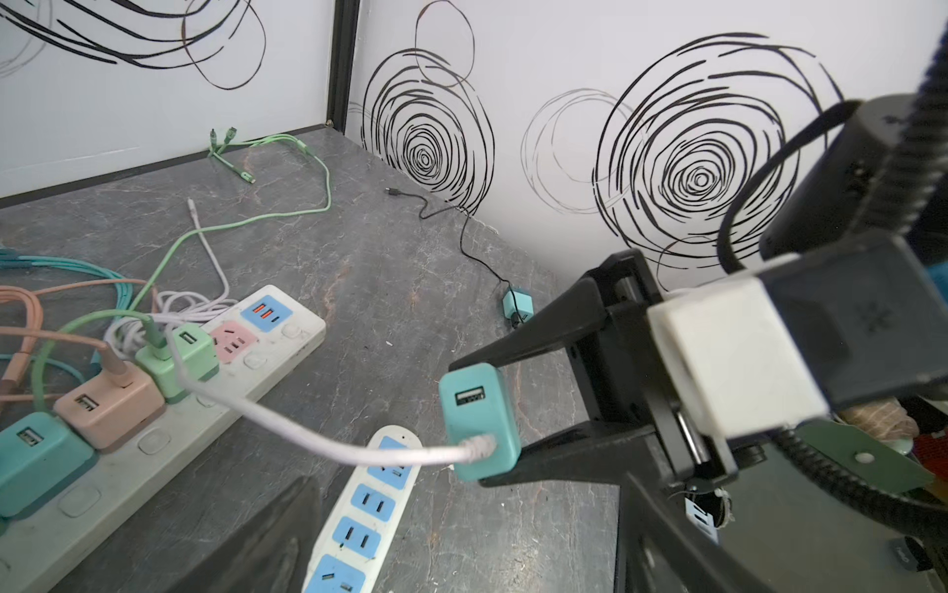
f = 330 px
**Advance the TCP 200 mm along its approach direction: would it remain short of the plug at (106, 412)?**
no

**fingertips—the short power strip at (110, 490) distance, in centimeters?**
The short power strip at (110, 490) is 27.1 cm away.

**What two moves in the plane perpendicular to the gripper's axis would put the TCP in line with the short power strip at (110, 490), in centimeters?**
The in-plane displacement from the gripper axis to the short power strip at (110, 490) amounts to 23.4 cm to the left and 11.1 cm down.

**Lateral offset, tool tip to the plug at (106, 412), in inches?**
Probably 8.8 in to the left.

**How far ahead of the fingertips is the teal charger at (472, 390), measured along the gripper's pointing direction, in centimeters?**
About 4.5 cm.

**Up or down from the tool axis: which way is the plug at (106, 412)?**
To aim directly at the plug at (106, 412), the end effector must shift, in its own frame, down.

